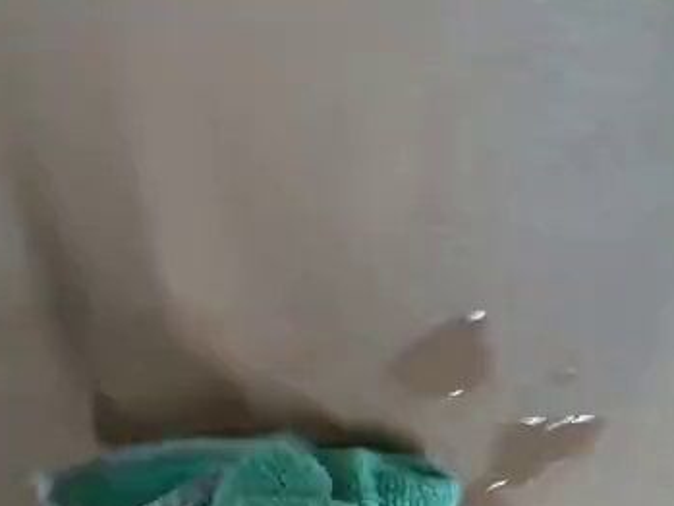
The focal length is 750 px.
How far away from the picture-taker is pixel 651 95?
0.485 ft

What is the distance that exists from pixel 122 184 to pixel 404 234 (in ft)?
0.18

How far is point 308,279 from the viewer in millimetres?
152

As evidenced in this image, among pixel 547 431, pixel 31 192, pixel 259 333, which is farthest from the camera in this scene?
pixel 547 431

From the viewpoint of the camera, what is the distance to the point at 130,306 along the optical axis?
0.15m

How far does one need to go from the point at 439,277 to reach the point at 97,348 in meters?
0.07

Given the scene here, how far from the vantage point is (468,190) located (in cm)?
15.0

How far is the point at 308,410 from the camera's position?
17.0 cm

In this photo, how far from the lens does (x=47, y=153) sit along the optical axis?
12.9 cm

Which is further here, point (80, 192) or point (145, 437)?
point (145, 437)

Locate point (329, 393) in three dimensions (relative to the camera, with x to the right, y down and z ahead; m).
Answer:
(-0.002, 0.032, 0.168)

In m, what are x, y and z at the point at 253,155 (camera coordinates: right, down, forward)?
(-0.015, -0.017, 0.137)

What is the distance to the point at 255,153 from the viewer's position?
0.450 feet

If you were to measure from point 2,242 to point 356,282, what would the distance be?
0.07 meters

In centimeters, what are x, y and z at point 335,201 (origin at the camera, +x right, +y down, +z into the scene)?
(0.0, -0.9, 14.5)

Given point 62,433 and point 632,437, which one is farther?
point 632,437

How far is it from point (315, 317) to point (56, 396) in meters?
0.06

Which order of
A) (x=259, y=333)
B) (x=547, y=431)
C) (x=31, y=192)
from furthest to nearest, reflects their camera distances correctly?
(x=547, y=431) → (x=259, y=333) → (x=31, y=192)

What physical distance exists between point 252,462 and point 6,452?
0.06 m

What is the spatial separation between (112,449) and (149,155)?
0.07 meters

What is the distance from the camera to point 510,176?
150 mm

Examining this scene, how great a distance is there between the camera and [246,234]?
0.14m

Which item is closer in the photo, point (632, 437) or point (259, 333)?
point (259, 333)
